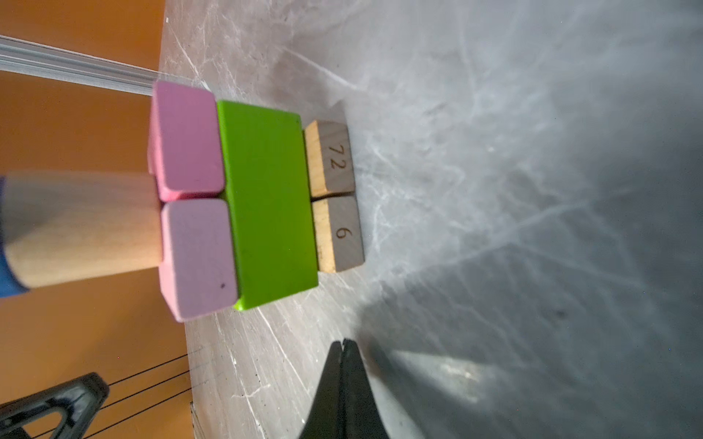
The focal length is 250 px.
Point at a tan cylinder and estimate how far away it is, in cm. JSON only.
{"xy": [81, 221], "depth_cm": 6.4}
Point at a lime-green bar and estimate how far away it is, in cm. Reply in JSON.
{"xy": [267, 191], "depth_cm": 8.1}
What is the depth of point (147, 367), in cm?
53.7
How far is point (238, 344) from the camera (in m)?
0.231
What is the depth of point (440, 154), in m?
0.069
